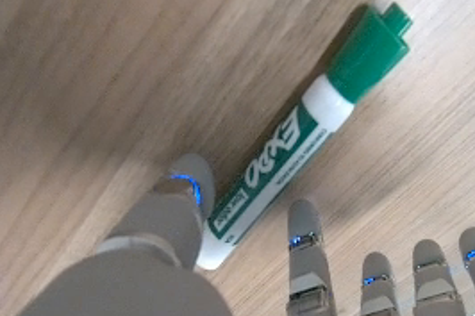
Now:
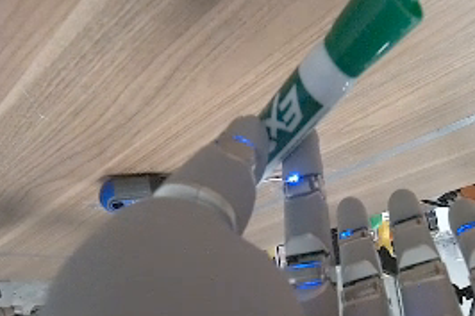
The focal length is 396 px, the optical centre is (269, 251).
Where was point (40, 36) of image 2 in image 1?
[48, 253]
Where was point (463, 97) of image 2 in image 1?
out of view
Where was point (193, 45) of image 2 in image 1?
hidden
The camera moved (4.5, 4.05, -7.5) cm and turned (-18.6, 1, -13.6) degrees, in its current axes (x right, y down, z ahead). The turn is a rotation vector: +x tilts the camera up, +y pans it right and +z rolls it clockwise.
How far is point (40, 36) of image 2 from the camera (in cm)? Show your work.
Match in image 1: (48, 253)
Lens distortion: small, but non-square pixels can throw off triangulation
Depth by eye ≈ 22.6 cm
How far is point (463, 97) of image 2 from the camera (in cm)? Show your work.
Match in image 1: out of view, so can't triangulate
Depth by eye ≈ 36.7 cm
